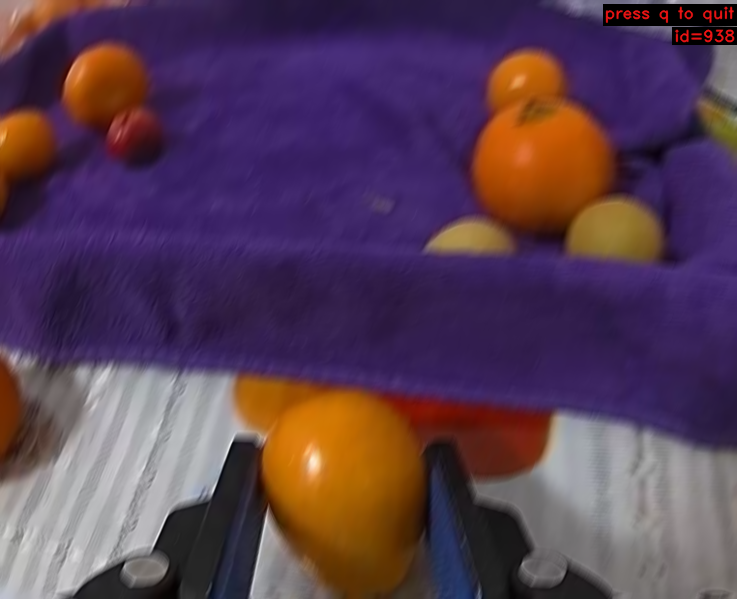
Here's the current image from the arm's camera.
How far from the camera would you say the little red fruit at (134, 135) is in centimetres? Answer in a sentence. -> Looking through the camera, the little red fruit at (134, 135) is about 22.1 cm away.
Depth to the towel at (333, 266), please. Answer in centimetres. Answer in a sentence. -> The towel at (333, 266) lies at roughly 13.3 cm from the camera.
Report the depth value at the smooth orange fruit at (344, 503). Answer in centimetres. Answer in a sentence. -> The smooth orange fruit at (344, 503) appears at a camera distance of 10.0 cm.
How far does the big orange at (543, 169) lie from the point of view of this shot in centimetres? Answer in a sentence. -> Looking through the camera, the big orange at (543, 169) is about 15.8 cm away.
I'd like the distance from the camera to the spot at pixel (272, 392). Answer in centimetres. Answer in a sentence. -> The camera sees the spot at pixel (272, 392) at a depth of 15.5 cm.
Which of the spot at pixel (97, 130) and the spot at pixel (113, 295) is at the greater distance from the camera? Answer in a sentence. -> Depth comparison of the spot at pixel (97, 130) and the spot at pixel (113, 295): the farther is the spot at pixel (97, 130).
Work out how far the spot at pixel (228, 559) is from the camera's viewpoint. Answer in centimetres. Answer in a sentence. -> Relative to the camera, the spot at pixel (228, 559) sits at a depth of 8.2 cm.
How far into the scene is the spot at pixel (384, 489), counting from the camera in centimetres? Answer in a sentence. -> Along the camera's viewing axis, the spot at pixel (384, 489) is 10.3 cm out.
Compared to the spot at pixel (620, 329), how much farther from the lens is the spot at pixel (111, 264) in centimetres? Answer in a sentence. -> The depth of the spot at pixel (111, 264) exceeds that of the spot at pixel (620, 329) by 2.0 cm.
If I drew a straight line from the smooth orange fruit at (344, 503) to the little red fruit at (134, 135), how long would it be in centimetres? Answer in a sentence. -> The little red fruit at (134, 135) lies at a distance from the smooth orange fruit at (344, 503) of about 18.2 cm.
